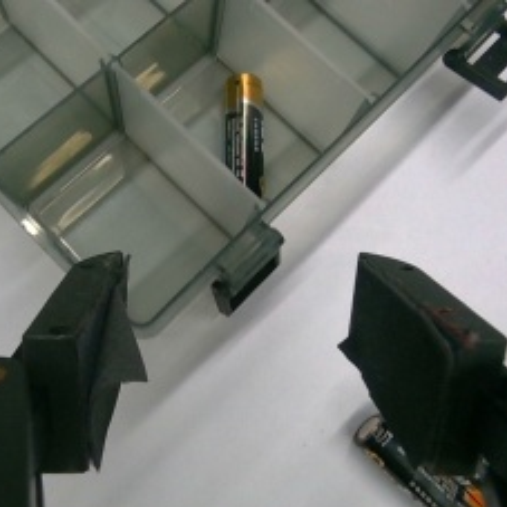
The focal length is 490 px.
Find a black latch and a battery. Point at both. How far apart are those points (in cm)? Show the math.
Black latch: pixel (496, 61), depth ≈ 16.9 cm
Battery: pixel (242, 85), depth ≈ 17.3 cm
Offset in the image plane ≈ 9.0 cm
Depth offset = 17.3 - 16.9 = 0.4 cm
Distance = √(offset in the image plane² + depth offset²) = √(9.0² + 0.4²) = 9.0 cm
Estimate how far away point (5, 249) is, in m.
0.17
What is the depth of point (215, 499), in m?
0.16
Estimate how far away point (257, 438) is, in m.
0.16
